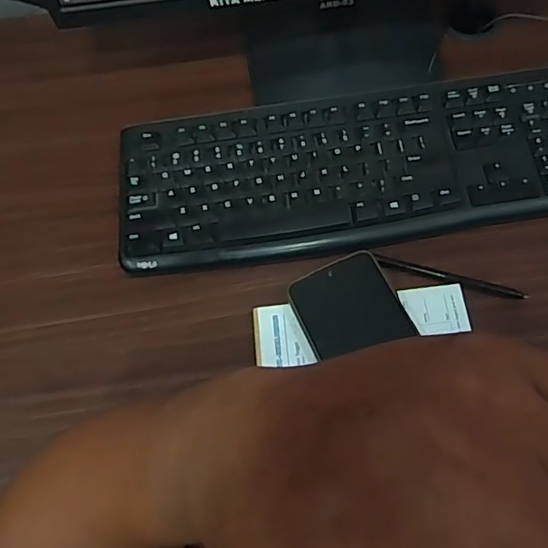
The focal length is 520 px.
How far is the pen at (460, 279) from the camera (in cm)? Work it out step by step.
Edge pixels: (376, 259), (527, 298)
Actual span across the view ≈ 12.8 cm
Span in the image = √((527 - 376)² + (298 - 259)²) = 156 px
Distance = focal length × actual span / span in the image = 520 × 12.8 / 156 = 42.7 cm
